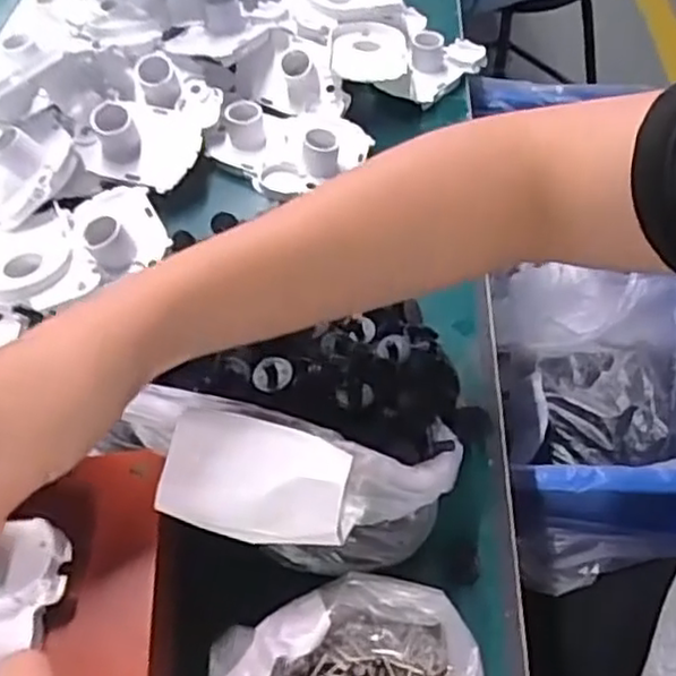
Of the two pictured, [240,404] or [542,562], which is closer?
[240,404]

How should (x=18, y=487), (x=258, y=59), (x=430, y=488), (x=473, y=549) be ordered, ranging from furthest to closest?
(x=258, y=59)
(x=473, y=549)
(x=430, y=488)
(x=18, y=487)

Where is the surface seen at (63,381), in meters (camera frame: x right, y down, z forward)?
(-0.098, 0.015, 0.286)

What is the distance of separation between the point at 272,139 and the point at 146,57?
0.352 feet

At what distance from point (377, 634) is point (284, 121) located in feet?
1.278

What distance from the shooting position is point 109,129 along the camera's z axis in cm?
53.1

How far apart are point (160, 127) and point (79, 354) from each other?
313 mm

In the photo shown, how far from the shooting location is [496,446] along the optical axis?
42.1 cm

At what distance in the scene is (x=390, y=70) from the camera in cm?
58.3

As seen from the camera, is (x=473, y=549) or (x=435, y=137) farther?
(x=473, y=549)

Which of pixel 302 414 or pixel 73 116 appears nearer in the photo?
pixel 302 414

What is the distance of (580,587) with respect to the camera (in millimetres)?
557

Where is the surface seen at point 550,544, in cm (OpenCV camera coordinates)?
(16.8, 16.0, 57.7)

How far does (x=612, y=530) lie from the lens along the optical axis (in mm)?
579

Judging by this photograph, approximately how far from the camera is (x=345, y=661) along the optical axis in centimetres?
34.1

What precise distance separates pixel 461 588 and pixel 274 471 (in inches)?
4.77

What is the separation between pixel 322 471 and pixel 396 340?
12.9 cm

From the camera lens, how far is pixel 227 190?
573 millimetres

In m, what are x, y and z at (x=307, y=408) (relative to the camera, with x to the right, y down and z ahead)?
(-0.013, 0.033, 0.362)

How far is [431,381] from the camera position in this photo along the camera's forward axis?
1.414ft

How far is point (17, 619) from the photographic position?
298 mm

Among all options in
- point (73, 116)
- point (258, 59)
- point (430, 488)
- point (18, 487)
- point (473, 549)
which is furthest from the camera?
point (258, 59)

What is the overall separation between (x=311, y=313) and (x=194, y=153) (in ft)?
0.840
